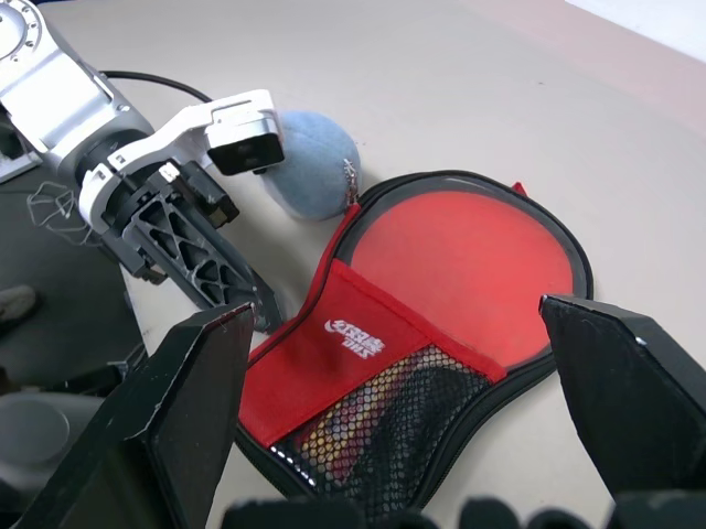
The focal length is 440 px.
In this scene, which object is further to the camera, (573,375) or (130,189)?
(130,189)

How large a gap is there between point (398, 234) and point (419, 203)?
38mm

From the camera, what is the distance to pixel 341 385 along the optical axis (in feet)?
0.799

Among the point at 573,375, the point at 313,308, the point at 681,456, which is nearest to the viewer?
the point at 681,456

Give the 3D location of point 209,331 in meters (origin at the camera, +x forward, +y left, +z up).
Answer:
(0.078, 0.025, -0.012)

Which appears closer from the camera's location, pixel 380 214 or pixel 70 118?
pixel 70 118

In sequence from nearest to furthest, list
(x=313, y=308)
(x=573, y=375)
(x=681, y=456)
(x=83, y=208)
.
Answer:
1. (x=681, y=456)
2. (x=573, y=375)
3. (x=83, y=208)
4. (x=313, y=308)

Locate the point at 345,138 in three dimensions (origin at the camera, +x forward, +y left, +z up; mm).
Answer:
(319, 2, 92)

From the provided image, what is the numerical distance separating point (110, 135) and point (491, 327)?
24.8 centimetres

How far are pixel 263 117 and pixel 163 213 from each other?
0.070m

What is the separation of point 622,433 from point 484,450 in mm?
184

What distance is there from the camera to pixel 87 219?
8.41 inches

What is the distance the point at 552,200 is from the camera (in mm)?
371

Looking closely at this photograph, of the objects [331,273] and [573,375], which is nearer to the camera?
[573,375]

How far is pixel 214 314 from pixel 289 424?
15.9cm

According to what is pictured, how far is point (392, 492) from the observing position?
0.214 meters

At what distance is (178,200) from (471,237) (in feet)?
0.692

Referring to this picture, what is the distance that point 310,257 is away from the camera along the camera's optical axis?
1.039 feet

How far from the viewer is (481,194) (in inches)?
13.79

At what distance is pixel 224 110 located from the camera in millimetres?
226

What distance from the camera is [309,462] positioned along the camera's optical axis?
220 millimetres

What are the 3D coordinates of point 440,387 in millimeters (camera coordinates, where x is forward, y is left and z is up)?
(248, -52, -70)

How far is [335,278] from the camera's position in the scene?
28.8 centimetres
